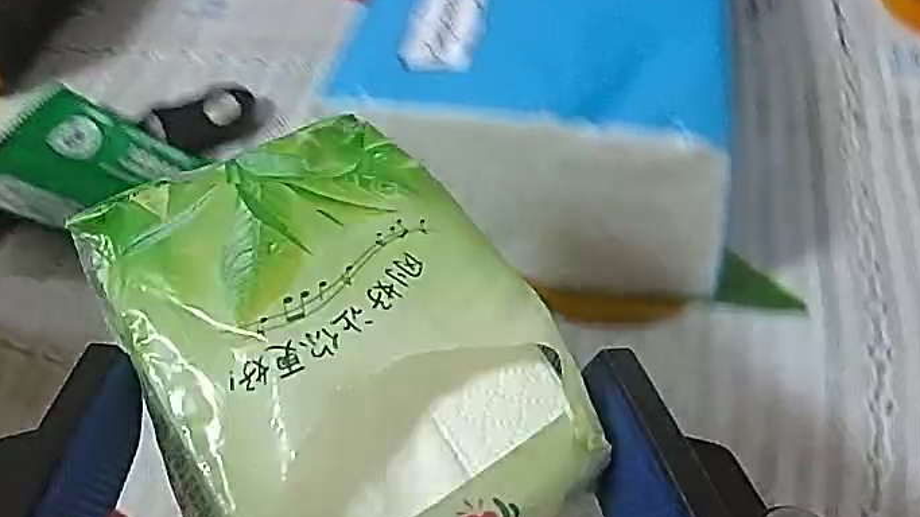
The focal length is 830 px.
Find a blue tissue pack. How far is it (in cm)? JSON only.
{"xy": [559, 12], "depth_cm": 17.3}
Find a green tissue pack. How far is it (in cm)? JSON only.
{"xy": [344, 376], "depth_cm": 10.0}
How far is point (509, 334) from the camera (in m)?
0.104
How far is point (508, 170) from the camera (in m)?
0.171
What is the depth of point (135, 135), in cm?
24.7
